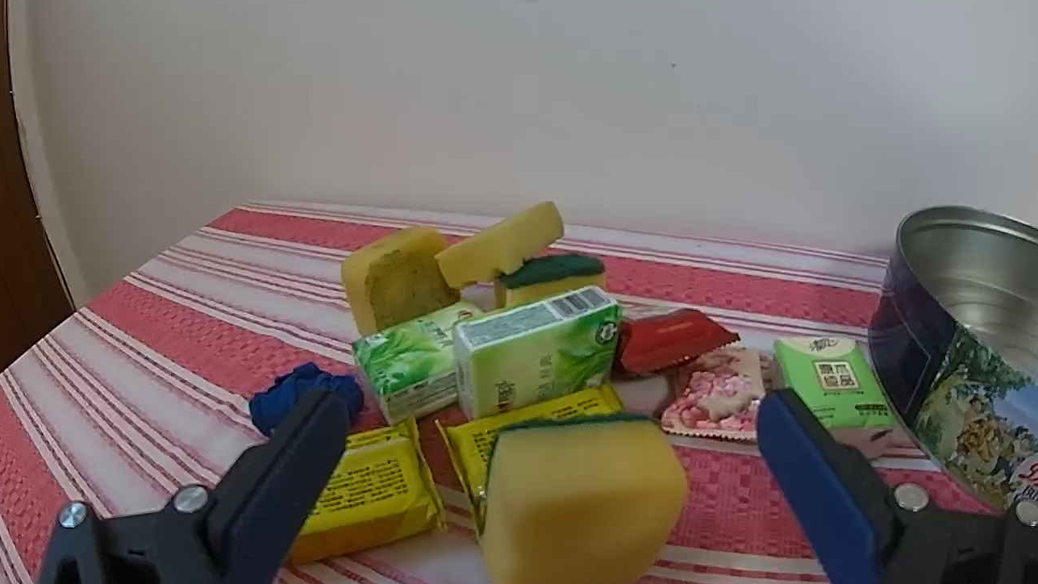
How long is the green tissue pack seen at [553, 347], measured along its longest visible side (inches)? Tell me briefly.
Answer: Looks like 3.0 inches.
Depth estimate for the yellow sponge seen at [585, 499], please. (Unit: inches) Answer in a sentence.
Answer: I'd estimate 4.5 inches.
